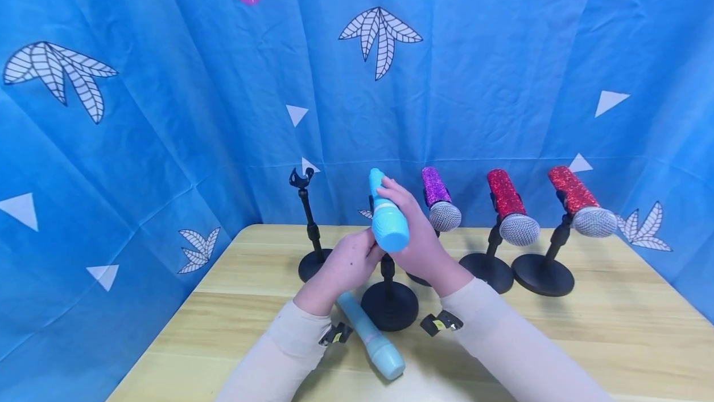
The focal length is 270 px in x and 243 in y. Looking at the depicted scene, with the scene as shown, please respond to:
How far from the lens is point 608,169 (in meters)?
0.573

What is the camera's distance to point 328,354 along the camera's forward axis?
0.468 m

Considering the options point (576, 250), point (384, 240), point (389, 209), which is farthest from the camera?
point (576, 250)

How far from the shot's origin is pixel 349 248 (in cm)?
39.5

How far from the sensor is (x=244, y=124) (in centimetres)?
63.3

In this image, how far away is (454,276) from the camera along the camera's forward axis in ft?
1.179

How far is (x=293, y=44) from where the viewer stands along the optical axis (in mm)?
521

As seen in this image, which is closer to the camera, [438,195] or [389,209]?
[389,209]

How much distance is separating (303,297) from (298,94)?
451 mm

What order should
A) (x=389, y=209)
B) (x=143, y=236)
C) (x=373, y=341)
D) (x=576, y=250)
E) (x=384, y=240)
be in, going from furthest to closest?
(x=576, y=250), (x=143, y=236), (x=373, y=341), (x=389, y=209), (x=384, y=240)

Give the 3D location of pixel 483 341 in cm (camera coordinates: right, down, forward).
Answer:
(15.9, 19.6, 33.4)

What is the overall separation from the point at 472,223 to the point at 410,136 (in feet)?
1.043

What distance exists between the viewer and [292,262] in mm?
690

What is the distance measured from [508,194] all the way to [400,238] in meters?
0.251

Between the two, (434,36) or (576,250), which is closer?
(434,36)

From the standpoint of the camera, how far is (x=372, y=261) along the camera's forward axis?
397 mm

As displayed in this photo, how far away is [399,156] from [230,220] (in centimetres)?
51.1

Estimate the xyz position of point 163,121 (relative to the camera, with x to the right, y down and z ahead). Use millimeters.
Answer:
(-404, -183, 568)

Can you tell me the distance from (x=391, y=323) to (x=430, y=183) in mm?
298

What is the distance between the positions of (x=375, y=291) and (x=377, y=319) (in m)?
0.072

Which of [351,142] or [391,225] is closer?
[391,225]

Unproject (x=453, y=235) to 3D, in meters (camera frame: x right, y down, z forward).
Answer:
(0.260, 0.104, 0.716)

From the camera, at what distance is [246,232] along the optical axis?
807 mm
